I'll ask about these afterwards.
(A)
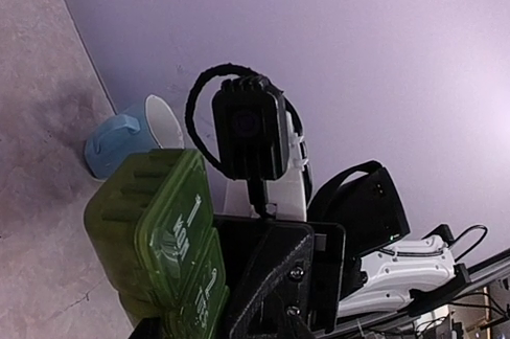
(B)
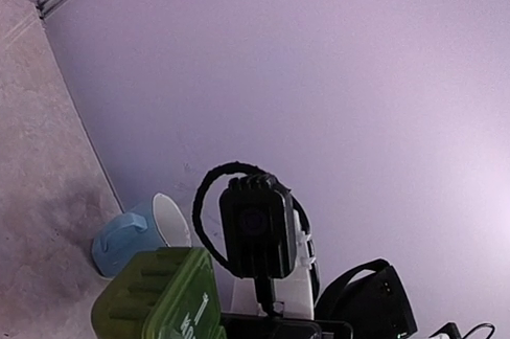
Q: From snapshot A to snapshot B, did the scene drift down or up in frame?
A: Down
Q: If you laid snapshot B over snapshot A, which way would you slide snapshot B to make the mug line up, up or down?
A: Up
